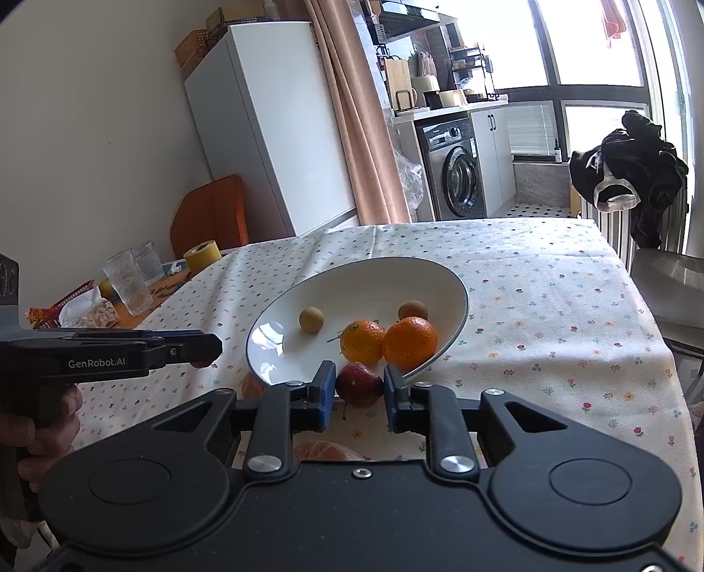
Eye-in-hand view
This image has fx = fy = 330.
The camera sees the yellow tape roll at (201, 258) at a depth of sixty-five centimetres.
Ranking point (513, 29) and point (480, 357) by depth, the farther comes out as point (513, 29).
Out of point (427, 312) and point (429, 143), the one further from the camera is point (429, 143).
